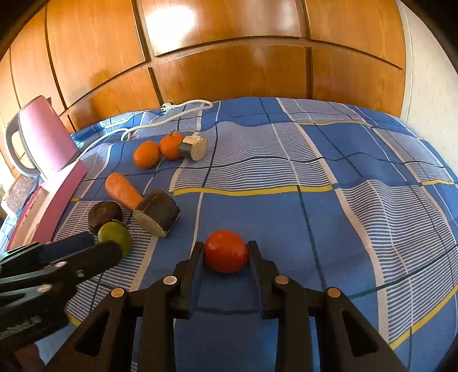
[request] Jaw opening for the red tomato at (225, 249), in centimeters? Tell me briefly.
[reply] Close to 2.8 centimeters.
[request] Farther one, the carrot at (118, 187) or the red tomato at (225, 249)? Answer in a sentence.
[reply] The carrot is deeper.
